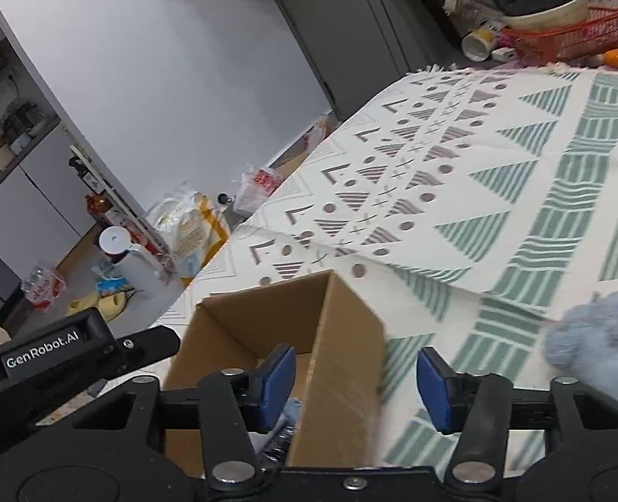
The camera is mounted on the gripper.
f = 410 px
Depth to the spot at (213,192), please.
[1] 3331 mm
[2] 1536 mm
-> 2
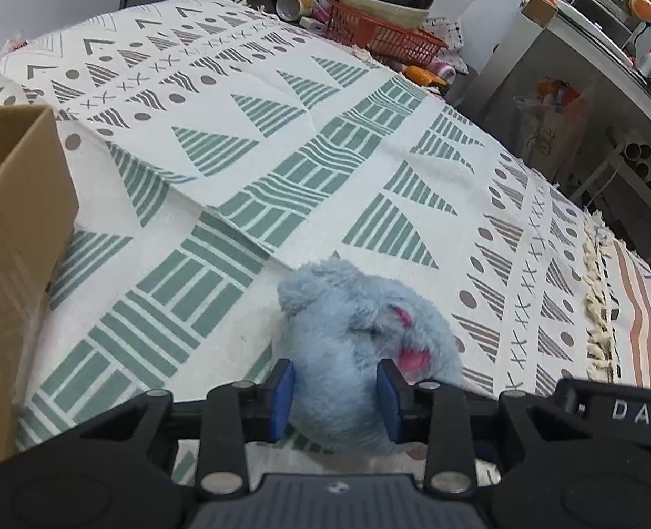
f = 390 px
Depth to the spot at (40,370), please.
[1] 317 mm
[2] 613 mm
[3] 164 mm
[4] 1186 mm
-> 3
